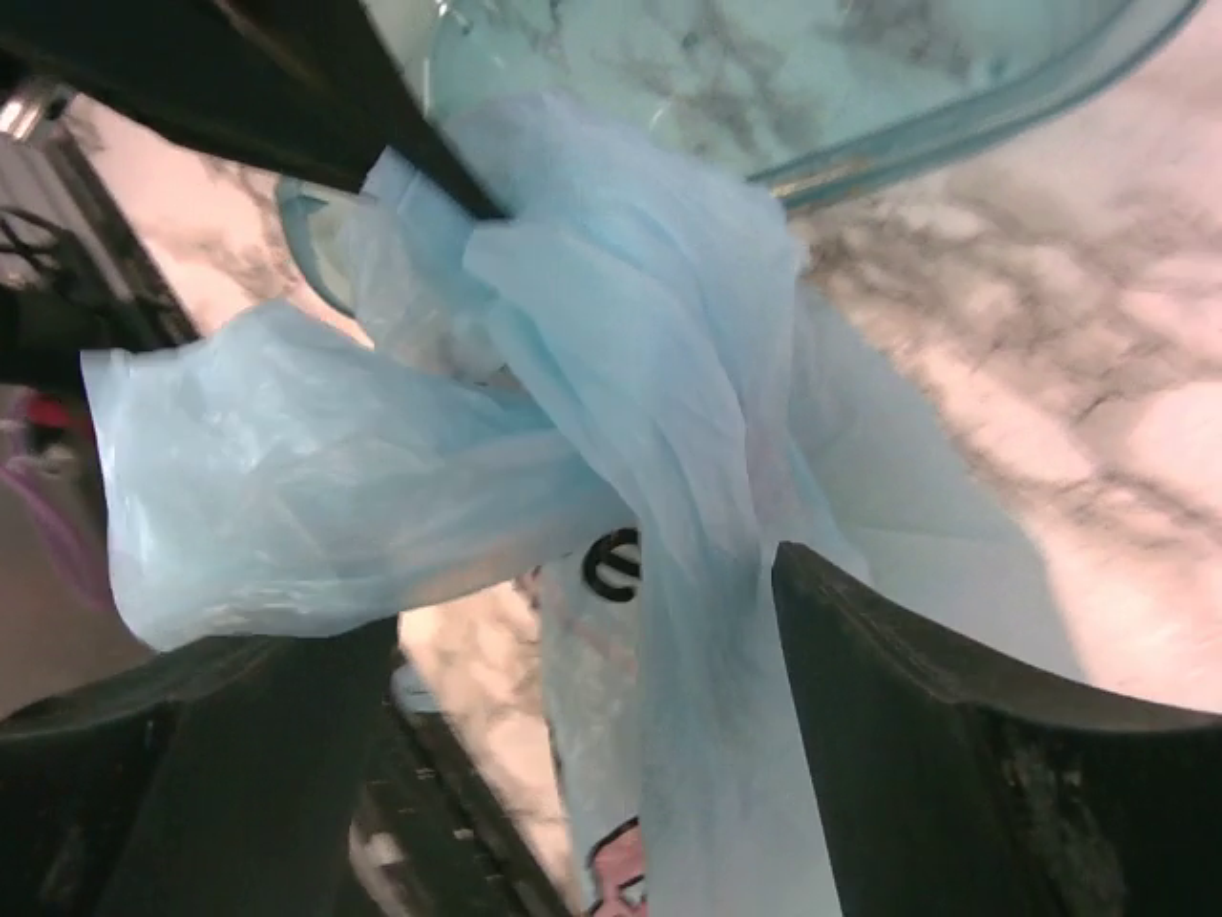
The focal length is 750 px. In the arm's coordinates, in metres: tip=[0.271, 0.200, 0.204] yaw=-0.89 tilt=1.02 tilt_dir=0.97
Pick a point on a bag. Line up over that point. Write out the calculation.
Bag: at (308, 482)
Going straight down, the gripper lands at: (585, 561)
Gap right in the picture ≈ -0.021 m
Gap up in the picture ≈ 0.014 m
Picture right, in the arm's axes = (cos(yaw), sin(yaw)) = (cos(-0.89), sin(-0.89)) = (0.629, -0.777)
Picture up, in the arm's axes = (-sin(yaw), cos(yaw)) = (0.777, 0.629)
Move = gap right · picture right + gap up · picture up = -0.021 · (0.629, -0.777) + 0.014 · (0.777, 0.629) = (-0.002, 0.025) m
New position = tip + move = (0.271, 0.200) + (-0.002, 0.025) = (0.269, 0.225) m
Distance to move = √((-0.002)² + 0.025²) = 0.025 m
Lined up already (within 0.02 m)? 0.025 ≥ 0.02, so no
